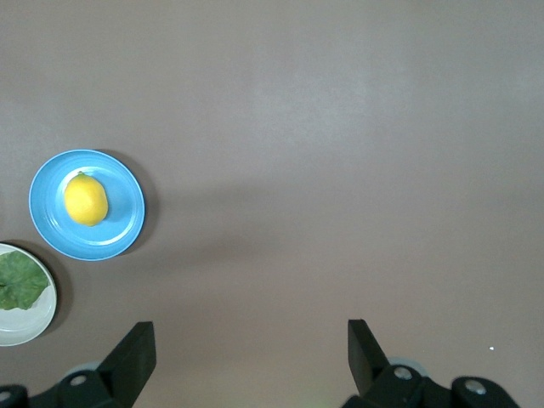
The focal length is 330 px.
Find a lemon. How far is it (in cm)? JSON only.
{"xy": [86, 200], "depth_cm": 53.2}
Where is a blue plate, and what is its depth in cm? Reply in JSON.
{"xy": [103, 241], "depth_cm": 59.5}
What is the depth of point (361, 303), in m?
0.642
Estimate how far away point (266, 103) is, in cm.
57.3
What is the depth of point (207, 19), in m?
0.547
